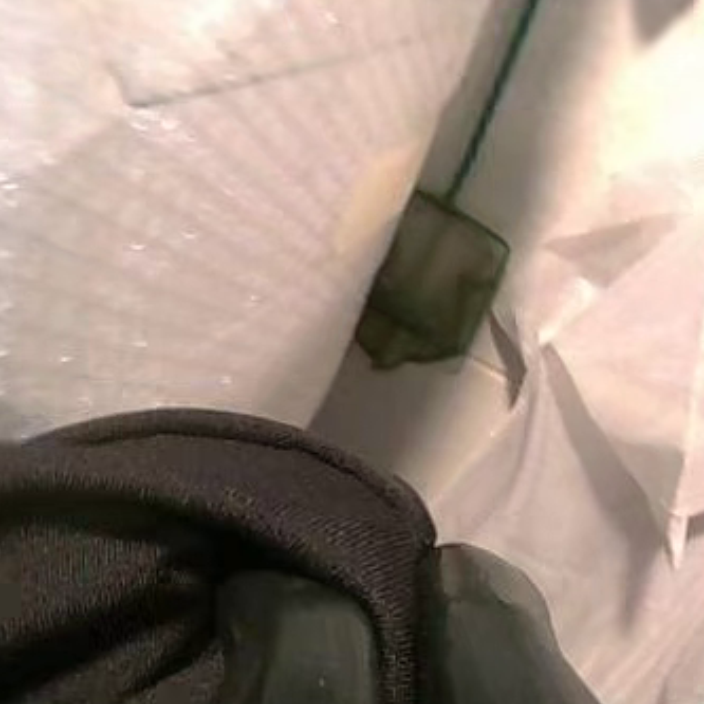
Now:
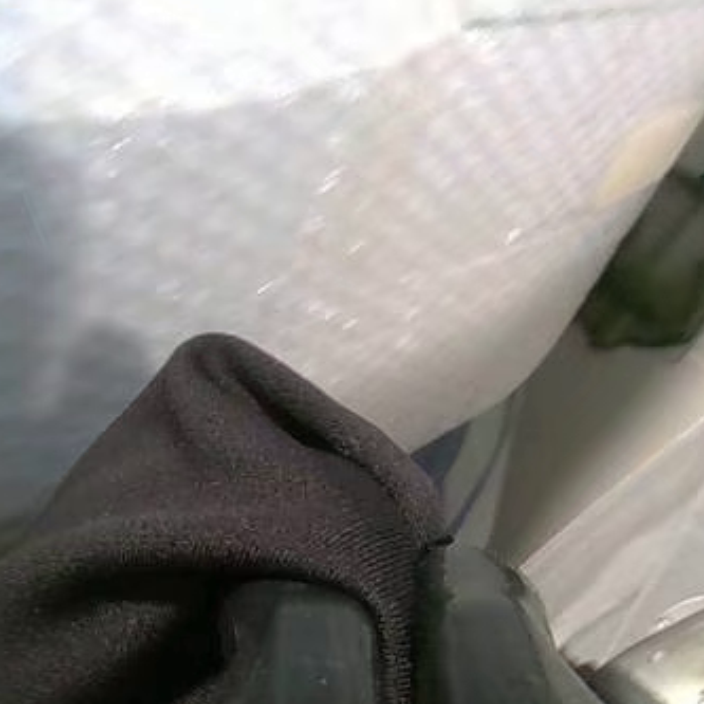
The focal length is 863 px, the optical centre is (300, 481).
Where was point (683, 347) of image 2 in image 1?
[461, 357]
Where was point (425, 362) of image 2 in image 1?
hidden
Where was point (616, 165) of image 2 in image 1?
[349, 212]
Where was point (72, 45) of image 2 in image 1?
out of view
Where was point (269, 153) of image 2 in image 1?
out of view
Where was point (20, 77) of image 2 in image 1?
out of view
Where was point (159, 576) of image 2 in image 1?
on the gripper
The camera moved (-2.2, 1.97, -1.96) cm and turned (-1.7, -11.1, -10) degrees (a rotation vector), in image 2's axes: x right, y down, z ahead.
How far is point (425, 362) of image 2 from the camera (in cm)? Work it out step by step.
Match in image 1: hidden, so can't triangulate
Depth ~ 27.8 cm
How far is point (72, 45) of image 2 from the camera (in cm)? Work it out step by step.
Match in image 1: out of view, so can't triangulate
Depth ~ 12.9 cm
